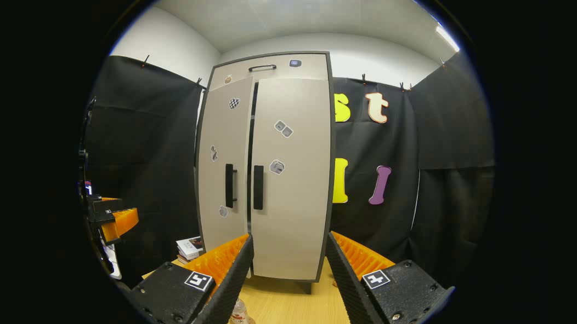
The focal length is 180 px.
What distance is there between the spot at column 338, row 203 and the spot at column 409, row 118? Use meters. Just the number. 1.002
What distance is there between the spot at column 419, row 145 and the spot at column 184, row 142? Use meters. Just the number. 1.873
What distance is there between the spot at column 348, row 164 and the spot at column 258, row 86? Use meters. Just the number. 0.760
